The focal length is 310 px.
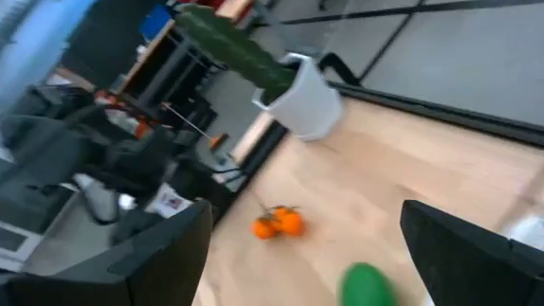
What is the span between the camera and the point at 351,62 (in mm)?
2267

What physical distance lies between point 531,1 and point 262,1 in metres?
3.602

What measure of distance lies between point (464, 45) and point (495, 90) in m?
0.390

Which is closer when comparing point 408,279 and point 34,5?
point 408,279

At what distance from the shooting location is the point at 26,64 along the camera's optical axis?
161.16 inches

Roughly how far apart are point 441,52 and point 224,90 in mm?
2813

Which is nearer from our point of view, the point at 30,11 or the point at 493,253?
the point at 493,253

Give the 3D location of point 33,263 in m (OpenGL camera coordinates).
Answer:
(-3.936, -1.831, -5.015)

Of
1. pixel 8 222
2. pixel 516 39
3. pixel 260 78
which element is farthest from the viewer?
pixel 8 222

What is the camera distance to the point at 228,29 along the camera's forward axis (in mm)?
524

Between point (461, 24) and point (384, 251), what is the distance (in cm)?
177.6

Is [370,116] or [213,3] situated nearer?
[370,116]

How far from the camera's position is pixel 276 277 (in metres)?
0.529

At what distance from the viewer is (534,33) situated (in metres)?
1.353

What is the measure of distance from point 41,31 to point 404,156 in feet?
16.523

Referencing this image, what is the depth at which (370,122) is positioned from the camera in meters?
0.568

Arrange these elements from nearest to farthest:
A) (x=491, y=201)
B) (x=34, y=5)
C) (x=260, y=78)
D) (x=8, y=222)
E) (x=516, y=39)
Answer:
(x=491, y=201)
(x=260, y=78)
(x=516, y=39)
(x=34, y=5)
(x=8, y=222)

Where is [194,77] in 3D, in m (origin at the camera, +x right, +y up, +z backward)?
(-1.042, 1.020, -4.164)

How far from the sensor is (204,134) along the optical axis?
3.609m

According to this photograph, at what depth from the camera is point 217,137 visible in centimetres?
315.5

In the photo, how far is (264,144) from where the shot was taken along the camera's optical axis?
0.769 metres

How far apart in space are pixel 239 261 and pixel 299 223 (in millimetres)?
180

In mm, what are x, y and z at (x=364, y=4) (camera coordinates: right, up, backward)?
(781, 1258, -2595)
